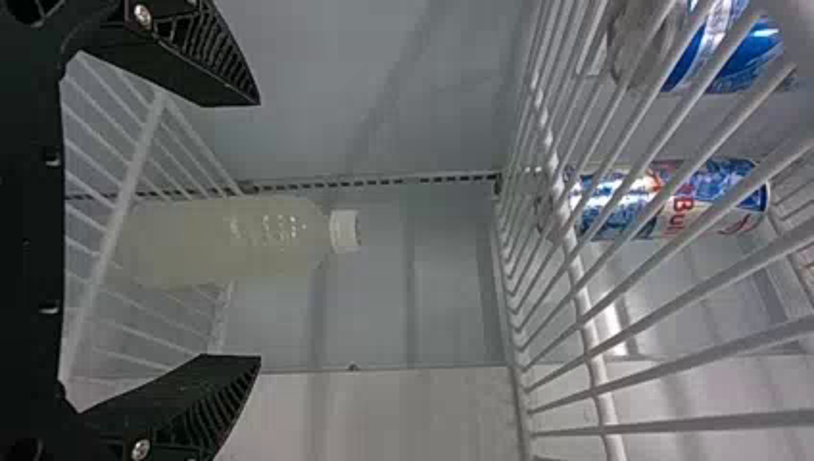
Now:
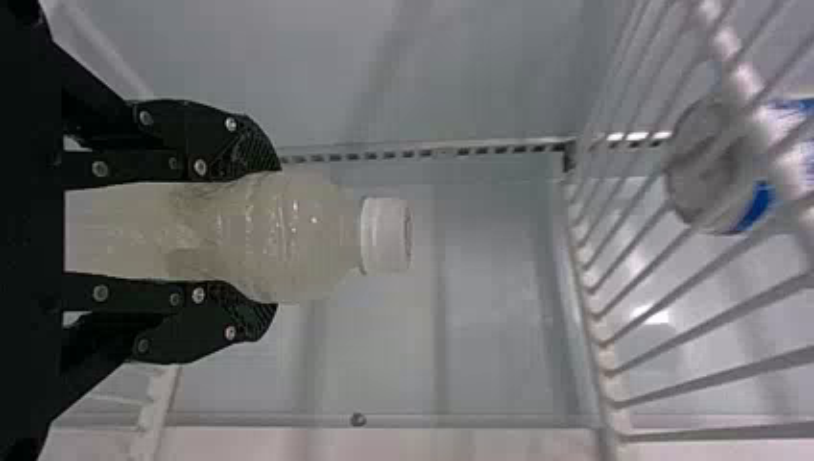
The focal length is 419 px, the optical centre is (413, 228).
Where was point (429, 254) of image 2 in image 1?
[401, 253]
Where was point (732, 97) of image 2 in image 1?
[548, 173]
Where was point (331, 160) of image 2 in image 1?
[329, 186]
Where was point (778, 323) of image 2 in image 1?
[637, 297]
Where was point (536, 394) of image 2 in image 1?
[474, 347]
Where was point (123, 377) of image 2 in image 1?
[187, 343]
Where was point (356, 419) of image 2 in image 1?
[352, 368]
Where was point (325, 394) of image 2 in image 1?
[329, 352]
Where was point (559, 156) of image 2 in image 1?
[492, 183]
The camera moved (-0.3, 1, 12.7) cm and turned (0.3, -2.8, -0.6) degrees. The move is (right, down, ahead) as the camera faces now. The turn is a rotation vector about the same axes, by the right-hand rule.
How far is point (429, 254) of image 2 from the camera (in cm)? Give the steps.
Match in image 1: (401, 253)
Lens distortion: small
Corrected for the turn = (401, 253) rotated by (-0.3, 2.8, 0.6) degrees = (421, 255)
Shift in x = 421 - 429 = -8 px, too small to triangulate
Depth by eye: about 31.9 cm
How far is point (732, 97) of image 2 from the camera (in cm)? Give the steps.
Match in image 1: (548, 173)
Lens distortion: small
Corrected for the turn = (548, 173) rotated by (-0.3, 2.8, 0.6) degrees = (571, 176)
Shift in x = 571 - 732 = -161 px
Pixels from centre = 571 - 413 = 158 px
Depth = (focal length * move right - pixels from centre * move ahead) / shift = (419 * (-0.3) - 158 * 12.7) / (-161) = (-125.7 - 2006.6) / (-161) = -2132.3 / (-161) = 13.2 cm
